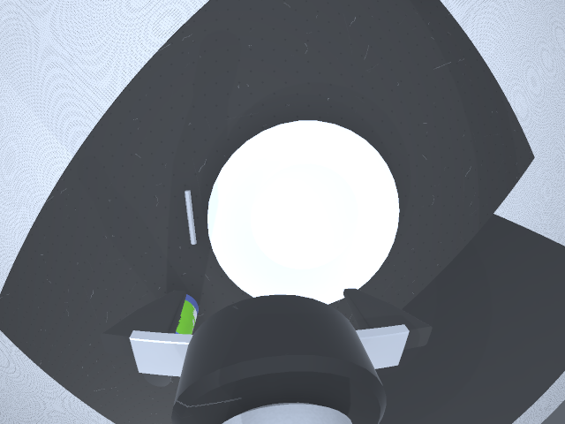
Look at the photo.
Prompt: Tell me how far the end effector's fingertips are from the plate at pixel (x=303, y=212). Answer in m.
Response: About 0.228 metres

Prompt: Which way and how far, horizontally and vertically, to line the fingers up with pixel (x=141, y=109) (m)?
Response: 0.140 metres to the left / 0.115 metres up

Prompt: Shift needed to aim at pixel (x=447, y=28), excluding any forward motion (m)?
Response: 0.270 metres to the right / 0.250 metres up

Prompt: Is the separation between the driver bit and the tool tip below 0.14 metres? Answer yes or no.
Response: No

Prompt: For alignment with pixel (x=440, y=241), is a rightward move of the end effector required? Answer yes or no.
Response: Yes

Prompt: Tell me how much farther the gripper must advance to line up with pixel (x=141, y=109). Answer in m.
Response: About 0.228 metres

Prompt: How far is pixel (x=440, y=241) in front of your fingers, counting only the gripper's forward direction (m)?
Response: About 0.220 metres

